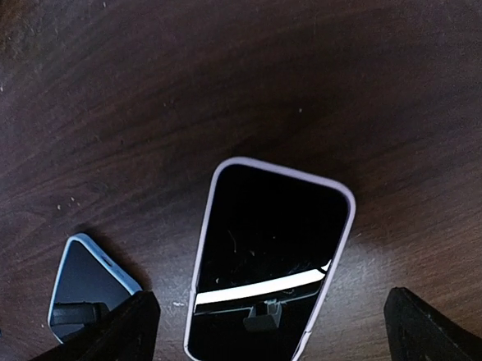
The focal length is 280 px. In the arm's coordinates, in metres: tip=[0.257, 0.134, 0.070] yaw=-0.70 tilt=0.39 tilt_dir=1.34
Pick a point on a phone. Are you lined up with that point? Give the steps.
Phone: at (277, 221)
Going straight down, the gripper lands at: (289, 257)
Gap right in the picture ~ -0.006 m
Gap up in the picture ~ 0.020 m
Picture right, in the arm's axes = (cos(yaw), sin(yaw)) = (cos(-0.70), sin(-0.70)) = (0.765, -0.644)
Picture up, in the arm's axes = (-sin(yaw), cos(yaw)) = (0.644, 0.765)
Move = gap right * picture right + gap up * picture up = -0.006 * (0.765, -0.644) + 0.020 * (0.644, 0.765) = (0.008, 0.019) m
New position = tip + move = (0.257, 0.134) + (0.008, 0.019) = (0.265, 0.153) m
Distance to move = sqrt(0.008**2 + 0.019**2) = 0.021 m
Lined up (within 0.02 m)? 0.021 >= 0.02, so no
